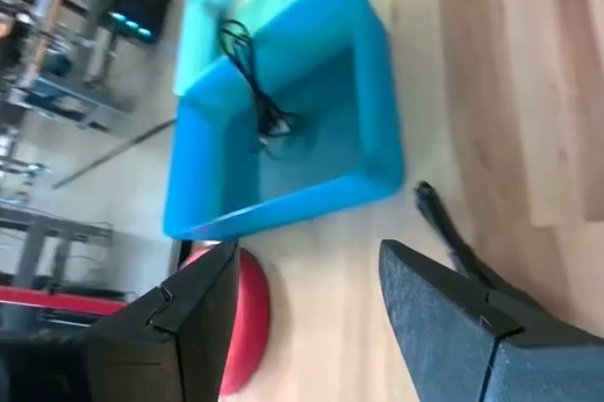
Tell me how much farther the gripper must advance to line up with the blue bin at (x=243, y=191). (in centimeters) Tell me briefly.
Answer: 31.3 cm from the fingertips.
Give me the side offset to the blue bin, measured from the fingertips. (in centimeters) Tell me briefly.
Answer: Roughly 4.6 cm left for the blue bin.
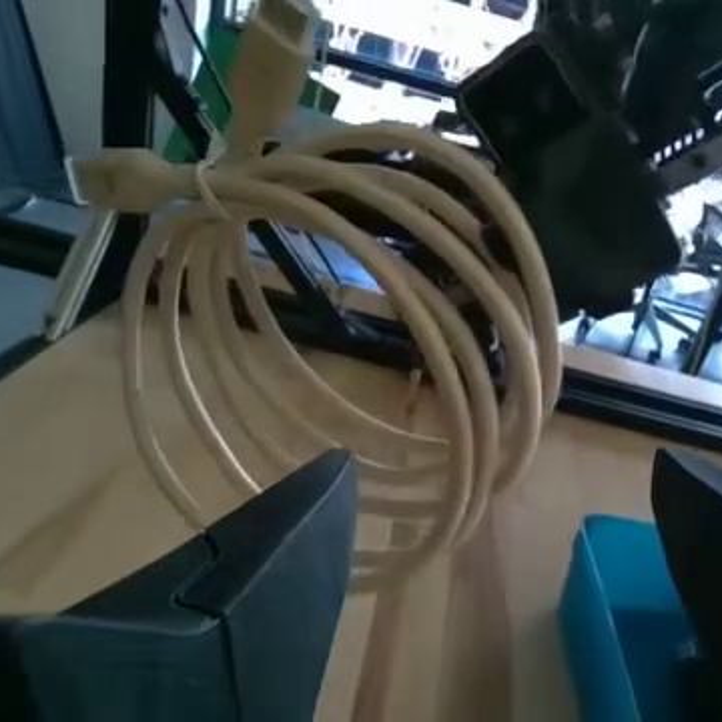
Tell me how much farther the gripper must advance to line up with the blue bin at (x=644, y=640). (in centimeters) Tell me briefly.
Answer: 24.4 cm from the fingertips.
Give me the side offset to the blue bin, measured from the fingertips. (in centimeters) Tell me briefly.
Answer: Roughly 11.6 cm right for the blue bin.
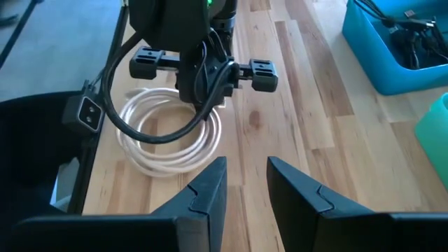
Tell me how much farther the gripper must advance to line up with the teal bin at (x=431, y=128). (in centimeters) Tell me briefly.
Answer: 17.8 cm from the fingertips.
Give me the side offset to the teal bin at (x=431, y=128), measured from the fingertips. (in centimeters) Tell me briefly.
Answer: Roughly 25.3 cm right for the teal bin at (x=431, y=128).
